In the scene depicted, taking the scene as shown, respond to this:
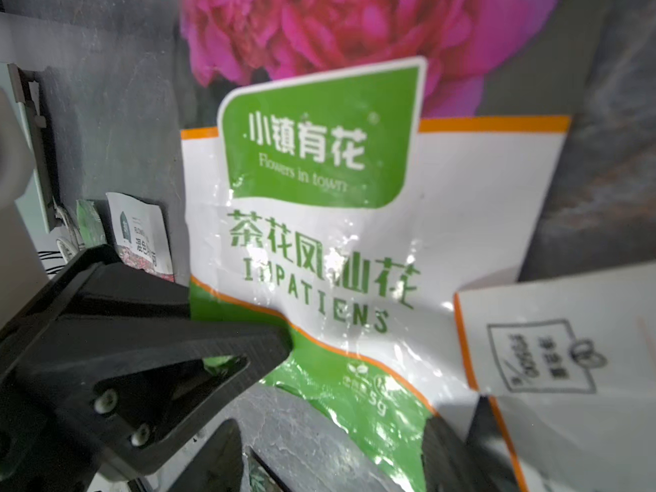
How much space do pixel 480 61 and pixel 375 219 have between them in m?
0.040

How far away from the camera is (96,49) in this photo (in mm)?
244

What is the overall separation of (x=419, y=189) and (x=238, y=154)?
2.48 inches

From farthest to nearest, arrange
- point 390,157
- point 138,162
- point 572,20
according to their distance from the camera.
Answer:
point 138,162 → point 390,157 → point 572,20

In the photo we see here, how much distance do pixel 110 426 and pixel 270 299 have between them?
6.9cm

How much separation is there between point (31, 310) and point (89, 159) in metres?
0.258

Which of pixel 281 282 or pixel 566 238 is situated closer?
pixel 566 238

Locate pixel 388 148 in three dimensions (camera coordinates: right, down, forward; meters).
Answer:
(0.014, -0.022, 0.079)

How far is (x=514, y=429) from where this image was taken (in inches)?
3.11

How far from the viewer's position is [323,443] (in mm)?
138

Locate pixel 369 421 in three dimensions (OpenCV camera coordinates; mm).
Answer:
(14, 56, 114)

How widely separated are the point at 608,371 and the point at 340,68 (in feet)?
0.267

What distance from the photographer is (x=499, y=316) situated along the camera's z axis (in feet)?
0.250

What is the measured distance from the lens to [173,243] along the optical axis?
0.691 ft

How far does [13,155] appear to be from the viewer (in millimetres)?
107

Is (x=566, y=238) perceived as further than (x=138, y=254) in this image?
No

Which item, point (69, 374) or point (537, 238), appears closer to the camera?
point (537, 238)

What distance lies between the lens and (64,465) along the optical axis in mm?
121

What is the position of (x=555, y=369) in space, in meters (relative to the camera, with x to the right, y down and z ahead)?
(0.048, 0.024, 0.070)

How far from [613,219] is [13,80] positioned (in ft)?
1.954

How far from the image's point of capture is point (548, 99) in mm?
61

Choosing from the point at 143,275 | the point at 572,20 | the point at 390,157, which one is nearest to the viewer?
the point at 572,20

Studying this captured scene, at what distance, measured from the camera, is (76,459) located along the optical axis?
0.124m
